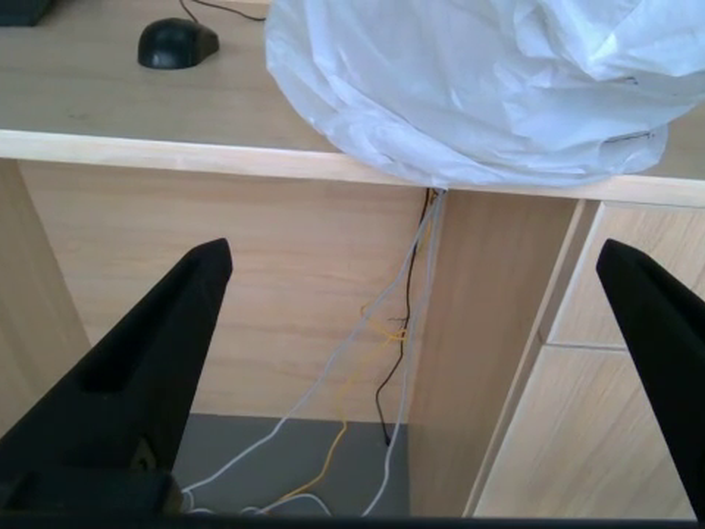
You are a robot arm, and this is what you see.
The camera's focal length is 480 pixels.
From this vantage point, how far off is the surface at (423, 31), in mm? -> around 234mm
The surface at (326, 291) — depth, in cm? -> around 94.1cm
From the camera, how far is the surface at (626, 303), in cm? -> around 11.2cm
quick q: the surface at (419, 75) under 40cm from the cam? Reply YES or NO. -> YES
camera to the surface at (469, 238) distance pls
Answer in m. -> around 0.617m
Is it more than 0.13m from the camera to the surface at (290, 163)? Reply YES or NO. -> YES
